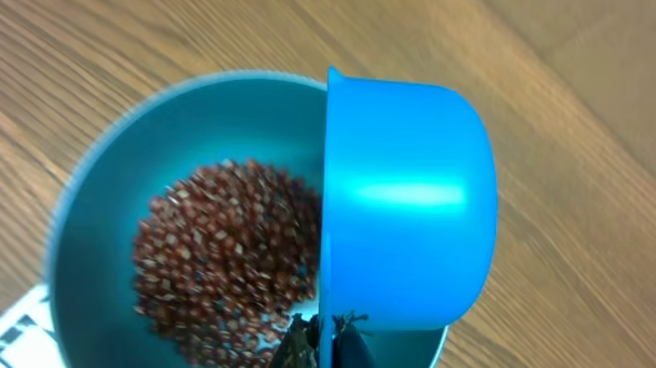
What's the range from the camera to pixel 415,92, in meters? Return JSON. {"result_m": 0.111}
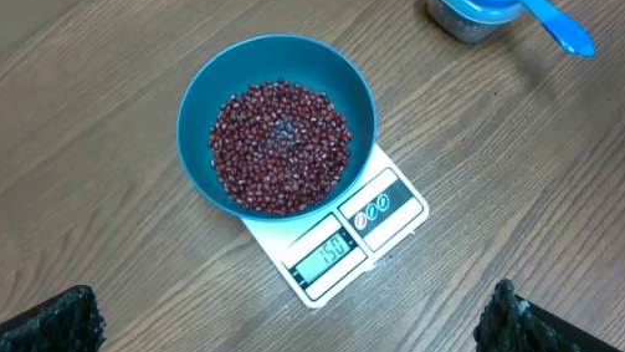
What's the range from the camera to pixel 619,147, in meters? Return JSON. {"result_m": 0.428}
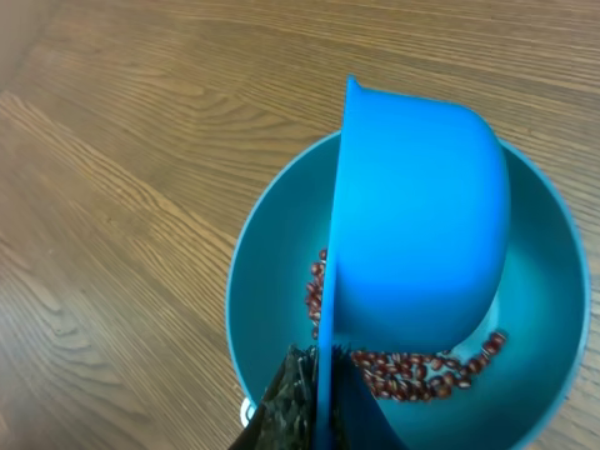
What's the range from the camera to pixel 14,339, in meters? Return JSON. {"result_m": 0.478}
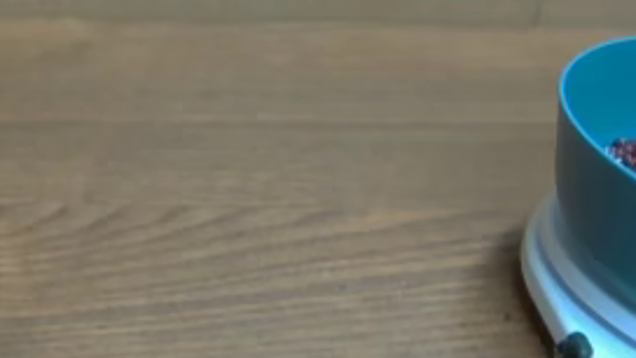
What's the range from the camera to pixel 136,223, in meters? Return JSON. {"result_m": 0.384}
